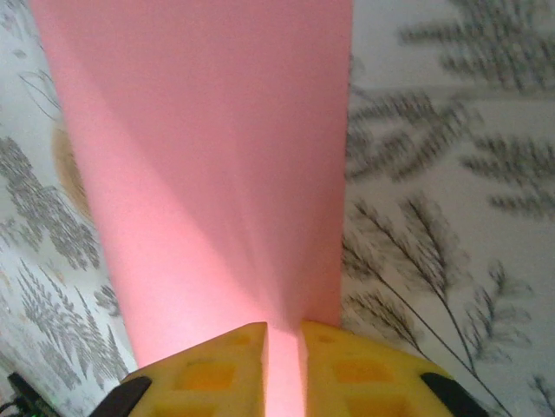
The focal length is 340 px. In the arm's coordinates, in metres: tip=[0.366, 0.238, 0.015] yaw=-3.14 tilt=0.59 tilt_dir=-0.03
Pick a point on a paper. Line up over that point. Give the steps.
Paper: at (209, 156)
Spot straight below the gripper: (289, 331)
Offset right in the image ≈ -0.022 m
Offset up in the image ≈ 0.048 m
Image right, in the arm's axes = (cos(yaw), sin(yaw)) = (cos(-3.14), sin(-3.14)) = (-1.000, -0.002)
Image up, in the arm's axes = (-sin(yaw), cos(yaw)) = (0.002, -1.000)
Move = offset right × image right + offset up × image up = -0.022 × (-1.000, -0.002) + 0.048 × (0.002, -1.000) = (0.022, -0.048) m
Goal = tip + move = (0.366, 0.238) + (0.022, -0.048) = (0.388, 0.190) m
Length of the move = √(0.022² + (-0.048)²) = 0.053 m
Lined up before the move (within 0.02 m)? 0.053 ≥ 0.02, so no
